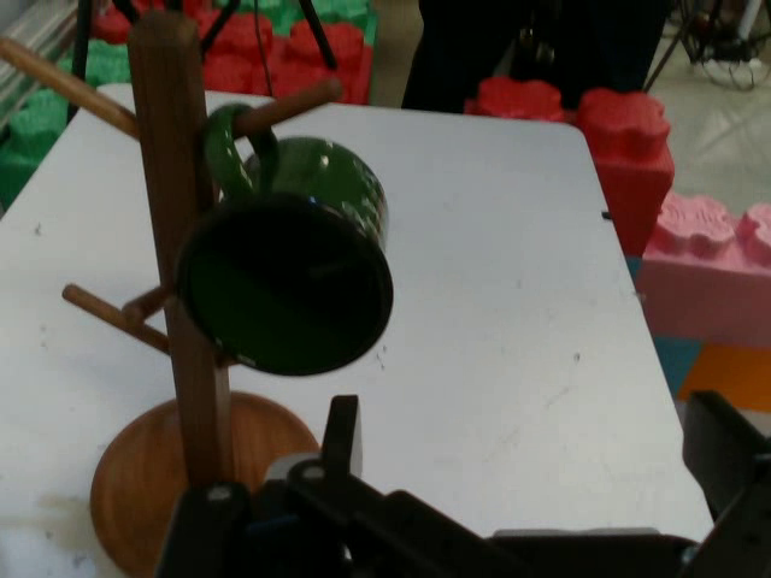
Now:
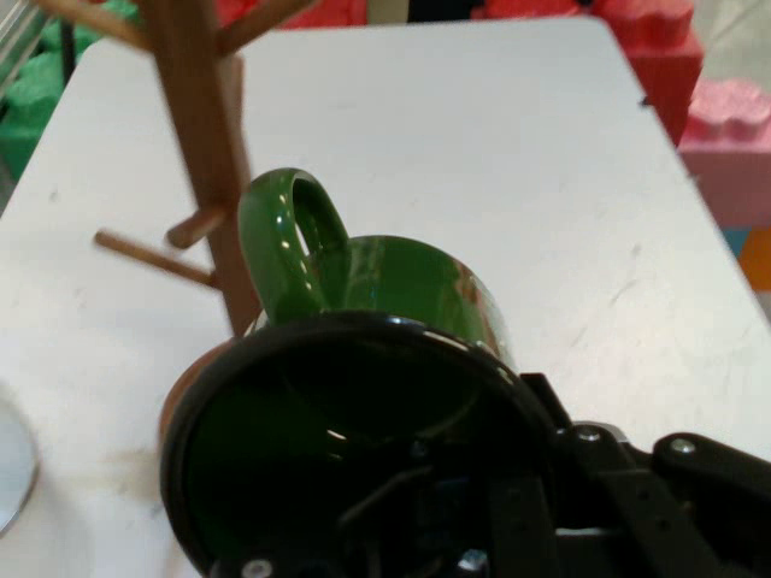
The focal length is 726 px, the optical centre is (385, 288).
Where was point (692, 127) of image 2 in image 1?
[658, 238]
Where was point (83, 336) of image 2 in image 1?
[40, 375]
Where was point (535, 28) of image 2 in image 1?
[517, 131]
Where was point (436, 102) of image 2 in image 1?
[414, 190]
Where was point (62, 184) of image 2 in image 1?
[46, 222]
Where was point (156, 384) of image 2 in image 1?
[101, 432]
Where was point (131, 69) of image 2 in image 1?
hidden
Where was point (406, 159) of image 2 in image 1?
hidden
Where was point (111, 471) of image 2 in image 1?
[44, 513]
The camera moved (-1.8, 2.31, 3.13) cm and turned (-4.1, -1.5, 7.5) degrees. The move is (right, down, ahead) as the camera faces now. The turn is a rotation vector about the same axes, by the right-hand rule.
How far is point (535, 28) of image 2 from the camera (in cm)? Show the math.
Match in image 1: (517, 131)
Lens distortion: small
Without the rotation = (517, 131) rotated by (4.1, 1.5, -7.5) degrees = (514, 57)
Shift in y = 57 − 28 = 29 px
Pixels from centre = 57 − 288 = -231 px
Depth = (focal length × move down − pixels from centre × move ahead) / shift = (726 × 2.31 − (-231) × 3.13) / 29 = (1677.06 − (-723.03)) / 29 = 2400.09 / 29 = 82.8 cm
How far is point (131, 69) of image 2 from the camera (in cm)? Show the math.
Match in image 1: hidden, so can't triangulate
Depth by eye ≈ 81.1 cm
